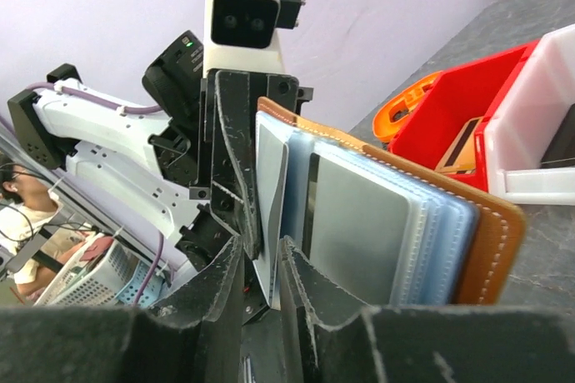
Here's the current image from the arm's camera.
the white bin located at [569, 72] ahead of fingertips along the gripper's axis: 24.4cm
the brown cover located at [498, 237] left or right of hand: right
lateral correction for the white bin located at [569, 72]: 30.7cm right
